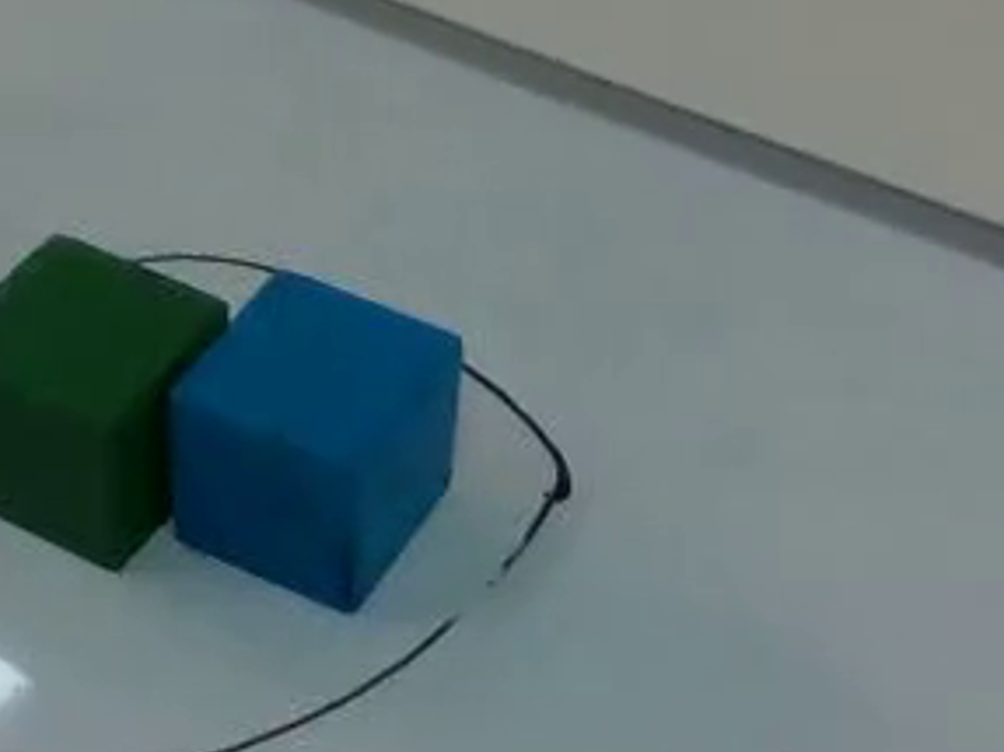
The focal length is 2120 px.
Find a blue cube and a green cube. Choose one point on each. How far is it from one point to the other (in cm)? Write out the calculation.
Blue cube: pixel (313, 421), depth ≈ 46.2 cm
Green cube: pixel (54, 376), depth ≈ 47.4 cm
Offset in the image plane ≈ 5.8 cm
Depth offset = 47.4 - 46.2 = 1.2 cm
Total distance = sqrt(offset in the image plane^2 + depth offset^2) = sqrt(5.8^2 + 1.2^2) = 5.9 cm
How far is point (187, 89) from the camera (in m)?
0.636
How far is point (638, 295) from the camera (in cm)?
57.5
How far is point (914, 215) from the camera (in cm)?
59.9
